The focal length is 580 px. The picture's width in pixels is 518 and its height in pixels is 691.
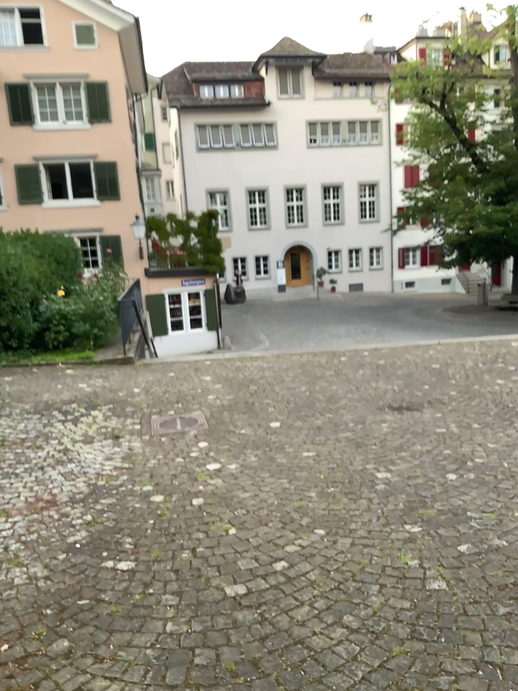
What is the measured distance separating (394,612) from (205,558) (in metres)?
1.07

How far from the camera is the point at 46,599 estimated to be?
283cm

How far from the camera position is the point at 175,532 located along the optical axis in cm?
352

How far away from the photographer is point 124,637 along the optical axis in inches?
98.8

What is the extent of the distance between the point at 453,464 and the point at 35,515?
2990 millimetres

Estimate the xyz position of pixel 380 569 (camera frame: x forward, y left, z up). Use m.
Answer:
(2.93, -0.61, -1.14)

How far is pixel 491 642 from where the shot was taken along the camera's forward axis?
2324mm

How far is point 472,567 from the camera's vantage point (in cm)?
290

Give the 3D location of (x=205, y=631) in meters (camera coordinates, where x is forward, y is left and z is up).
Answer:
(2.52, 0.24, -1.25)

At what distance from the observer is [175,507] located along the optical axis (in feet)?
12.8

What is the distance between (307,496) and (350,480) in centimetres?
42

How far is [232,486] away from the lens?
13.9 ft

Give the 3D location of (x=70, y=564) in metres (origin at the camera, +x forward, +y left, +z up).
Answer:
(3.16, 1.04, -1.20)

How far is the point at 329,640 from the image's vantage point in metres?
2.42

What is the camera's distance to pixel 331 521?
11.6ft
